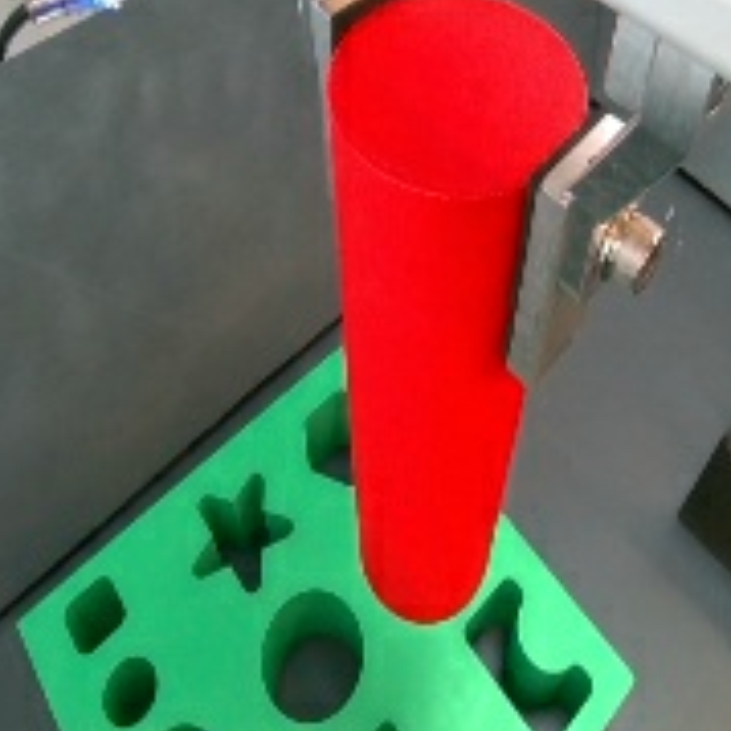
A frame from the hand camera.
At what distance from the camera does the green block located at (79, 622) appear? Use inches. The estimated depth of the green block located at (79, 622) from the camera is 13.8 in.
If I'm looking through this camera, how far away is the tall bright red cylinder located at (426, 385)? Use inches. The distance between the lens and the tall bright red cylinder located at (426, 385) is 5.7 in.
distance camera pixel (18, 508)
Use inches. Looking through the camera, pixel (18, 508) is about 15.3 in away.
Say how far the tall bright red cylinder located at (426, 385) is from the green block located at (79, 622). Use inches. A straight line from the tall bright red cylinder located at (426, 385) to the green block located at (79, 622) would be 11.2 in long.
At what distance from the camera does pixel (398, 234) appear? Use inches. Seen from the camera, pixel (398, 234) lies at a depth of 4.8 in.
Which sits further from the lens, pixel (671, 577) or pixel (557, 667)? In this photo, of pixel (557, 667) and pixel (671, 577), the more distant one is pixel (671, 577).
